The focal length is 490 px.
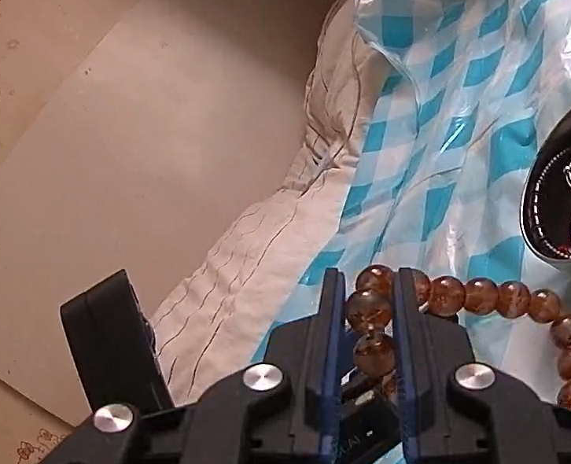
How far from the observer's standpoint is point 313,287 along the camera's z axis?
55.7cm

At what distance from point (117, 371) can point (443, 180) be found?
1.236ft

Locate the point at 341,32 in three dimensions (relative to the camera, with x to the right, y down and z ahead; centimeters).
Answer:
(10.7, -40.2, 91.4)

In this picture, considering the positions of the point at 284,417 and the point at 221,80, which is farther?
the point at 221,80

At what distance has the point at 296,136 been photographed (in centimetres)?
108.7

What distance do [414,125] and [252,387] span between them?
0.604m

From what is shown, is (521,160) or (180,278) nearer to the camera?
(521,160)

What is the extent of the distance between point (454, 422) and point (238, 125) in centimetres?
103.6

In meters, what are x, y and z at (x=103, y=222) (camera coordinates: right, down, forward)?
(-0.371, -0.010, 0.934)

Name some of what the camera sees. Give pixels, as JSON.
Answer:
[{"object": "bracelet", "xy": [447, 296]}]

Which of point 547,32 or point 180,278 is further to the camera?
point 180,278

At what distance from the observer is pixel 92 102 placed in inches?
39.30

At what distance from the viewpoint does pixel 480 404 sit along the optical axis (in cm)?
7.0

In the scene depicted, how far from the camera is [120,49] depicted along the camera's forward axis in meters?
1.055

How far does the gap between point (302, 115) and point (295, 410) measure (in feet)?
3.531

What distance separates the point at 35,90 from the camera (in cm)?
97.1

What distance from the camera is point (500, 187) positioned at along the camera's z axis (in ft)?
1.043

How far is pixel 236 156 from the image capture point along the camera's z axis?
1040 millimetres
